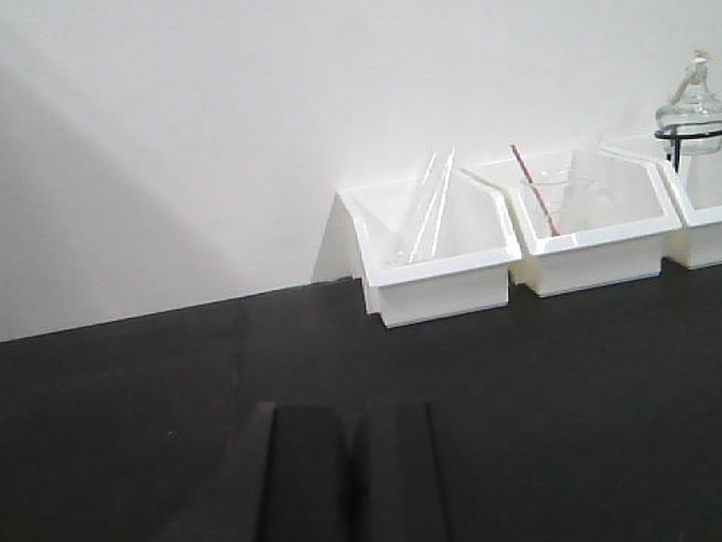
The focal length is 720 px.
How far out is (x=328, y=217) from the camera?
913mm

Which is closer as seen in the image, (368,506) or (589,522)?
(368,506)

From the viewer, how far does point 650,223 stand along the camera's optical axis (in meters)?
0.727

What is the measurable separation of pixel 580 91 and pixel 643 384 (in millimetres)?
481

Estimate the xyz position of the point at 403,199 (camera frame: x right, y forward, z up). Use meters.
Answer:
(0.054, 0.910, 0.089)

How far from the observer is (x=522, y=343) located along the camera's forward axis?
652mm

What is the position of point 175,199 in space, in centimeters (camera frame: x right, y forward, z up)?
(-22.7, 88.1, 8.7)

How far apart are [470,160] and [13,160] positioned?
1.802ft

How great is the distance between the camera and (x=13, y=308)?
0.888 meters

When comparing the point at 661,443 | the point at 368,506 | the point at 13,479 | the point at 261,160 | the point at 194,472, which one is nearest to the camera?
the point at 368,506

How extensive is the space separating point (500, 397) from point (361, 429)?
476mm

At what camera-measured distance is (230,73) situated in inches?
33.49

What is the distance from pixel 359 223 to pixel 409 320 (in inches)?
4.35

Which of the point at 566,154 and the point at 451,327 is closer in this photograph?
the point at 451,327

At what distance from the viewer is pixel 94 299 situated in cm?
89.9

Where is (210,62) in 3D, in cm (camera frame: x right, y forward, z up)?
(-17.6, 84.5, 24.4)

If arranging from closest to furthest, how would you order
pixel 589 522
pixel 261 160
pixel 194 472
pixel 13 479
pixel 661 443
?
1. pixel 589 522
2. pixel 661 443
3. pixel 194 472
4. pixel 13 479
5. pixel 261 160

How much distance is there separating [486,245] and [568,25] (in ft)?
1.056

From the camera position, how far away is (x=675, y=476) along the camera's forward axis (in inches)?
17.24

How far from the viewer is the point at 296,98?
869mm

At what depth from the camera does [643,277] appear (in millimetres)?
759

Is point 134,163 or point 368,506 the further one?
point 134,163

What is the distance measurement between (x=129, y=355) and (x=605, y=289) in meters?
0.506
